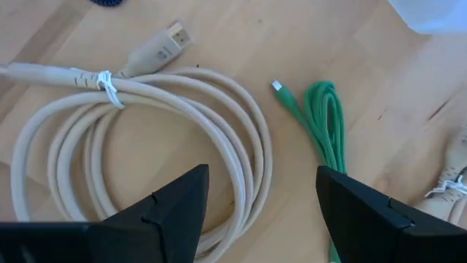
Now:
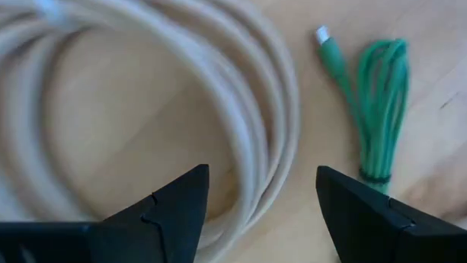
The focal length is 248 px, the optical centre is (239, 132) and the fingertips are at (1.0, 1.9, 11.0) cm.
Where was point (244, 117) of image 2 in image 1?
[229, 143]
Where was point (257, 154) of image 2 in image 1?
[244, 169]
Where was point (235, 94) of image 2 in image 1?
[221, 129]
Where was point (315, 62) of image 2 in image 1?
[275, 102]
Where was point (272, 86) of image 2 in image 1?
[247, 120]
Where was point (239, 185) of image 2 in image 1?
[234, 198]
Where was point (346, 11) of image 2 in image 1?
[290, 68]
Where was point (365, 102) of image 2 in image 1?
[314, 124]
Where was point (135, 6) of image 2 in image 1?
[158, 91]
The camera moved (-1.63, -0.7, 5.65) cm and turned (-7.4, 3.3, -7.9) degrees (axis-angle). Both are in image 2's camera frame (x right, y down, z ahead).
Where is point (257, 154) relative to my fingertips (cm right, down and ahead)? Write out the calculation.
In image 1: (244, 169)
Lens distortion: small
Corrected for the turn = (244, 169) rotated by (7.4, -3.3, 7.9) degrees = (227, 136)
Parallax in x = 227 − 257 = -30 px
Pixels from centre = 227 − 239 = -12 px
Depth = (focal length × move right − pixels from centre × move ahead) / parallax = (248 × (-1.63) − (-12) × 5.65) / (-30) = (-404.24 − (-67.8)) / (-30) = -336.44 / (-30) = 11.2 cm
Right of the camera = (x − centre x) × depth / focal length = (257 − 239) × 11.2 / 248 = 0.8 cm
Down from the camera = (y − centre y) × depth / focal length = (154 − 132) × 11.2 / 248 = 1.0 cm
From the fingertips = (right, down, depth) − fingertips = (0.8, 1.0, 11.2) − (1.0, 1.9, 11.0) = (-0.2, -0.9, 0.2) cm
Between the fingers? maybe
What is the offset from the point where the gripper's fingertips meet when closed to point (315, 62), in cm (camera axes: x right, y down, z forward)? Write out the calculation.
In image 1: (275, 102)
Lens distortion: small
Corrected for the turn = (275, 102) rotated by (7.4, -3.3, 7.9) degrees = (267, 74)
Parallax in x = 267 − 315 = -48 px
Pixels from centre = 267 − 239 = 28 px
Depth = (focal length × move right − pixels from centre × move ahead) / parallax = (248 × (-1.63) − 28 × 5.65) / (-48) = (-404.24 − 158.2) / (-48) = -562.44 / (-48) = 11.7 cm
Right of the camera = (x − centre x) × depth / focal length = (315 − 239) × 11.7 / 248 = 3.6 cm
Down from the camera = (y − centre y) × depth / focal length = (62 − 132) × 11.7 / 248 = -3.3 cm
From the fingertips = (right, down, depth) − fingertips = (3.6, -3.3, 11.7) − (1.0, 1.9, 11.0) = (2.6, -5.2, 0.7) cm
Between the fingers? no
